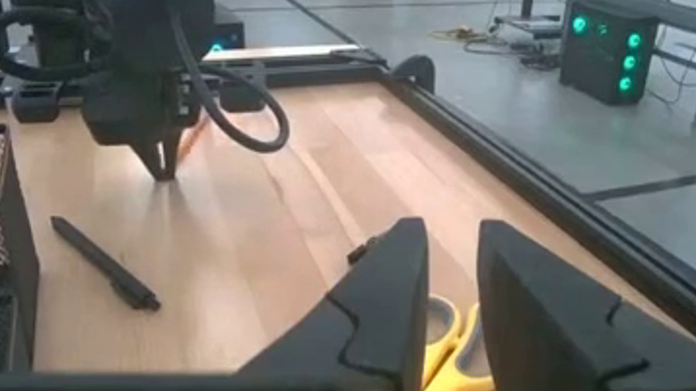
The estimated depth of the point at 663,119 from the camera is 3152 mm.
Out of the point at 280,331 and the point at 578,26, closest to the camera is the point at 280,331.
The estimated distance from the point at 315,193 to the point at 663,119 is 3117 mm.
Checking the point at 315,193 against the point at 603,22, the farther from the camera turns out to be the point at 603,22.
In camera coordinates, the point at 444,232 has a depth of 486 mm.
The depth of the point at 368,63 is 846 mm.
